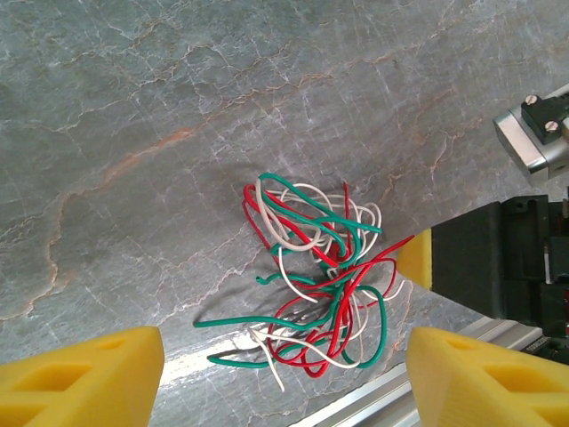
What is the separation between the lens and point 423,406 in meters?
0.085

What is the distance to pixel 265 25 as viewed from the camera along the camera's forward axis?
0.732ft

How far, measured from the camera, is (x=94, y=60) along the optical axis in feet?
0.583

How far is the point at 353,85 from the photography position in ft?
0.835

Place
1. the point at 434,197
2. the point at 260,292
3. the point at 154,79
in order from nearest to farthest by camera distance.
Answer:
the point at 154,79
the point at 260,292
the point at 434,197

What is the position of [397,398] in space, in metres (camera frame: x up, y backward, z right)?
(-0.140, -0.263, 0.089)

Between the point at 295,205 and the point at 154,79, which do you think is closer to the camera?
the point at 154,79

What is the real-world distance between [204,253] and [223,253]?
11 millimetres

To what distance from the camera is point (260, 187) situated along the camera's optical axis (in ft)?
0.679

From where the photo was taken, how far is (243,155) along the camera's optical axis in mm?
213

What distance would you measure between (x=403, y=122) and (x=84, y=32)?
0.728 ft

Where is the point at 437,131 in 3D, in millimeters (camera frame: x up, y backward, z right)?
(70, -295, 134)

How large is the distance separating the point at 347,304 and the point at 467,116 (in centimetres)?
21.6

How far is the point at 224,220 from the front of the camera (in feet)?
0.676

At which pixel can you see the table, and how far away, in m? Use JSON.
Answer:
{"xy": [133, 133], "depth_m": 0.185}

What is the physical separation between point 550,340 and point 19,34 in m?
0.474

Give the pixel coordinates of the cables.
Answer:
(316,302)

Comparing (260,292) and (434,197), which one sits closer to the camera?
(260,292)

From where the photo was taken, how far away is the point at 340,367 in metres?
0.238
